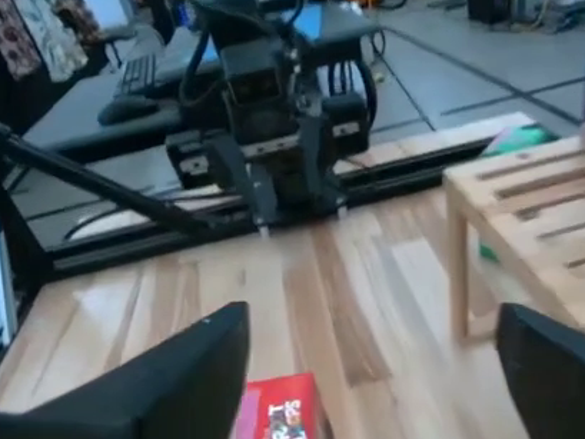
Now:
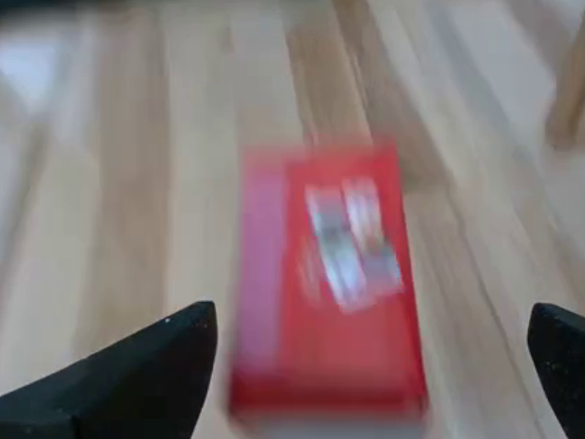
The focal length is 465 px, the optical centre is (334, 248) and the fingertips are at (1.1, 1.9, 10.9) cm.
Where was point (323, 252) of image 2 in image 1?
[273, 431]
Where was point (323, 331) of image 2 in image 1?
out of view
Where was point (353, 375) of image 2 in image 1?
out of view
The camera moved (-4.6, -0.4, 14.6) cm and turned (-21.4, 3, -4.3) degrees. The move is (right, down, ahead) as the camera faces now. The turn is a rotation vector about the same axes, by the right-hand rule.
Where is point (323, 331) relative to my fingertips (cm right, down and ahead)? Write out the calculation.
In image 1: out of view, so can't triangulate
Depth by eye ≈ 9.3 cm
Right of the camera = (x − centre x) × depth ÷ focal length = (323 − 334) × 9.3 ÷ 465 = -0.2 cm
Down from the camera = (y − centre y) × depth ÷ focal length = (331 − 248) × 9.3 ÷ 465 = 1.7 cm
Offset = (right, down, depth) − fingertips = (-0.2, 1.7, 9.3) − (1.1, 1.9, 10.9) = (-1.3, -0.2, -1.6) cm
If I closed now, would that point be between the fingertips? yes
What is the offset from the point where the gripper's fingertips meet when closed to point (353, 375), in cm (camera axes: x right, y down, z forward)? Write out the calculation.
In image 1: out of view, so can't triangulate
Depth by eye ≈ 8.8 cm
Right of the camera = (x − centre x) × depth ÷ focal length = (353 − 334) × 8.8 ÷ 465 = 0.4 cm
Down from the camera = (y − centre y) × depth ÷ focal length = (375 − 248) × 8.8 ÷ 465 = 2.4 cm
Offset = (right, down, depth) − fingertips = (0.4, 2.4, 8.8) − (1.1, 1.9, 10.9) = (-0.7, 0.5, -2.1) cm
If I closed now, would that point be between the fingertips? yes
